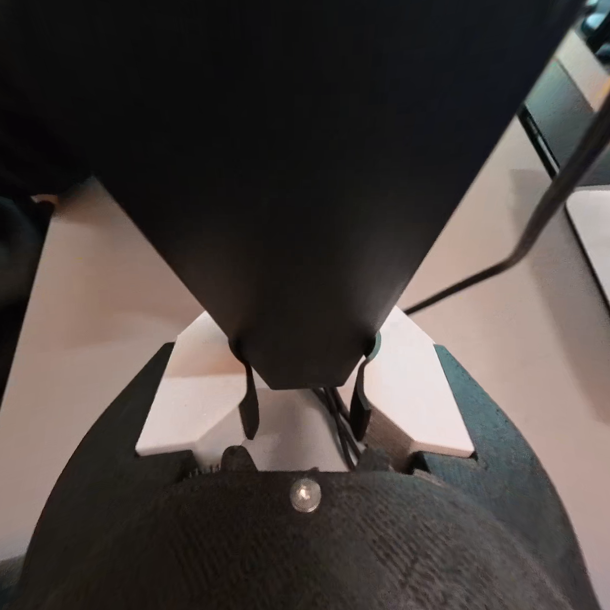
(1) I want to know how far point 559,229 is from the camera. Use a full sentence.
Solution: From where the picture was taken, point 559,229 is about 0.307 m away.
(2) Between point 149,390 and point 542,417, which is further from where the shot was taken? Use a full sentence.
Solution: Between point 542,417 and point 149,390, the object deeper in the scene is point 542,417.
(3) Is point 345,78 nearer the camera than point 14,416, or is it the reverse? Use a full sentence.
Solution: Of point 14,416 and point 345,78, the one nearer the lens is point 345,78.
(4) Is point 294,369 nearer than 0.2 m to the camera or not?
Solution: yes
